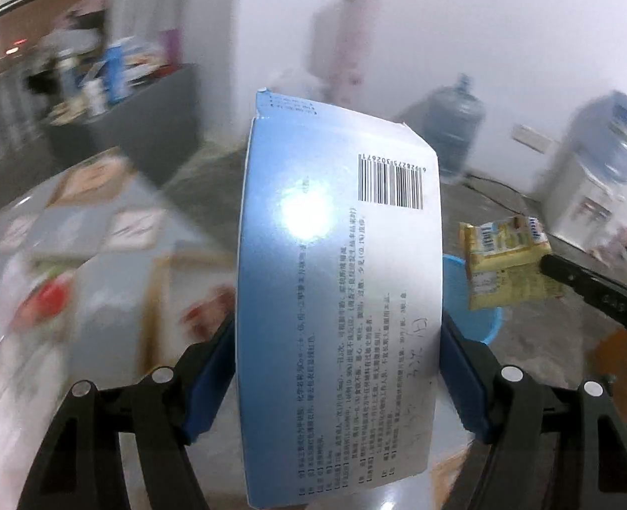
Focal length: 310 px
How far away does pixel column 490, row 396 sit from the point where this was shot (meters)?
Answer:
About 0.065 m.
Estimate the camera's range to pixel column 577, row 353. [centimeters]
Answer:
About 71.8 cm.
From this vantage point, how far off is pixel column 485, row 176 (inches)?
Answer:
About 53.5 in.
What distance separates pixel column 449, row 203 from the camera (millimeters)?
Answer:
About 1164 mm.
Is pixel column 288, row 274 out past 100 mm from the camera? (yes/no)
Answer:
No.
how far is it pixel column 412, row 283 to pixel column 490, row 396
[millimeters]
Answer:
About 45 mm.
